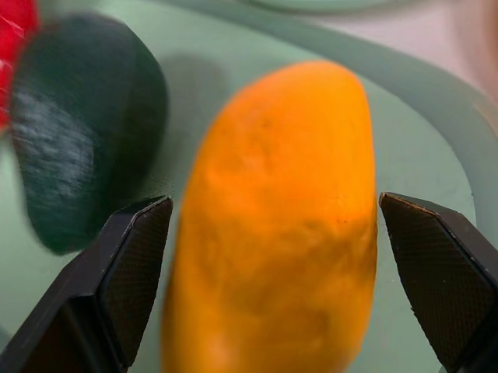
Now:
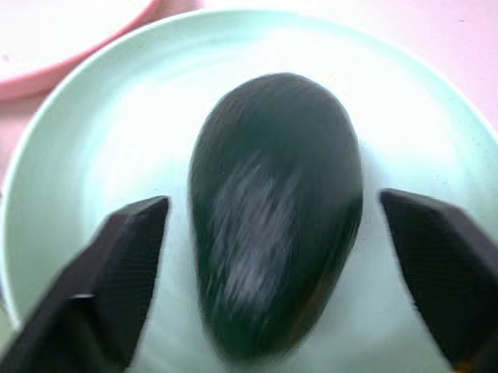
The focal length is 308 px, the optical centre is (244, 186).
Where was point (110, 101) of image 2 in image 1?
out of view
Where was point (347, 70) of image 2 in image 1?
out of view
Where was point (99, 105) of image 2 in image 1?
out of view
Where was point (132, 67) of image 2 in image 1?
out of view
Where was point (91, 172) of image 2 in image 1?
out of view
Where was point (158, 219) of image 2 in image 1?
on the gripper
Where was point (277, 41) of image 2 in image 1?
out of view
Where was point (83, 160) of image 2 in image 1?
out of view
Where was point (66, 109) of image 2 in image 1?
out of view
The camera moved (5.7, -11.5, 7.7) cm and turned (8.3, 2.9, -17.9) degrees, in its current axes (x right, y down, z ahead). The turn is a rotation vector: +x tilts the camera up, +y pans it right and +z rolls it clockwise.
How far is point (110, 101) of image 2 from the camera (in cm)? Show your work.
Match in image 1: out of view, so can't triangulate
Depth by eye ≈ 14.0 cm
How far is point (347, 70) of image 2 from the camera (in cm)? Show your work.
Match in image 1: out of view, so can't triangulate
Depth by eye ≈ 16.2 cm
